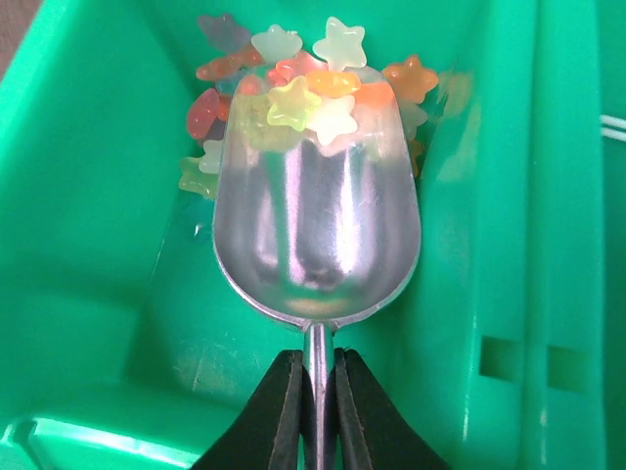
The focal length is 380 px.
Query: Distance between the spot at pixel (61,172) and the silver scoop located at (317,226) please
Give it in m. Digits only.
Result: 0.071
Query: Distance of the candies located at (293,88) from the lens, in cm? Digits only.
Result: 13.3
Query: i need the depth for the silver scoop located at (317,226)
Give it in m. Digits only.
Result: 0.112
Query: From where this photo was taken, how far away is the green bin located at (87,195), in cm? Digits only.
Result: 11.1
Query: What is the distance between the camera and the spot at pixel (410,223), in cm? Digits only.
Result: 10.6
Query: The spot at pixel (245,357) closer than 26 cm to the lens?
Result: Yep.
